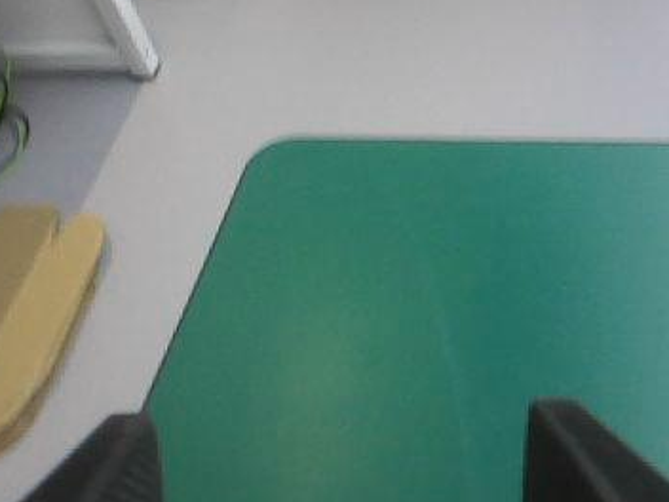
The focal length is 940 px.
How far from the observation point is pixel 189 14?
1983 millimetres

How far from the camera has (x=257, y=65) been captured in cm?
180.7

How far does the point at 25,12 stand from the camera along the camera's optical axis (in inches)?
75.24

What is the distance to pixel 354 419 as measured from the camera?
0.48 metres

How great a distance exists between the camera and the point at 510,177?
0.56m

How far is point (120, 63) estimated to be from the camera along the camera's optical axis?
1913mm

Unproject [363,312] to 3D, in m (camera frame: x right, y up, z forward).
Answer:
(0.016, -0.034, 0.520)

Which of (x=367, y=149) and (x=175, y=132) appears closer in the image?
(x=367, y=149)

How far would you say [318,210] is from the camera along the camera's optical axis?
1.897 ft

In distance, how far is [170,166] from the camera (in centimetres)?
169.0

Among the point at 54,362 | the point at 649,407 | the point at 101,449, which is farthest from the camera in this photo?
the point at 54,362

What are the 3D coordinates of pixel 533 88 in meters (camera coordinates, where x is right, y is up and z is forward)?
(0.330, 0.271, 1.558)

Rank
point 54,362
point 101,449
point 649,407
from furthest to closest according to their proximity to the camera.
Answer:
point 54,362 > point 649,407 > point 101,449

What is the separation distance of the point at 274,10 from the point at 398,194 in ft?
4.66

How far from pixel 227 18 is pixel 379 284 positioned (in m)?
1.51

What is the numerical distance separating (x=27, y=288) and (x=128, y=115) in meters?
0.44

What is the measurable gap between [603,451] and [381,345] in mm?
404

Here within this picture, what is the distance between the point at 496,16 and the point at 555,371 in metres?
1.34

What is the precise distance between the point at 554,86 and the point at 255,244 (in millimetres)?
1093

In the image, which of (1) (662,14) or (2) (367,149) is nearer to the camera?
(2) (367,149)

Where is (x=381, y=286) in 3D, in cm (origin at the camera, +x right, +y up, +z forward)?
(2.6, -2.0, 52.9)

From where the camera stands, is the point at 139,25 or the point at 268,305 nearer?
the point at 268,305

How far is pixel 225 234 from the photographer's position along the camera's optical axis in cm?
58.2
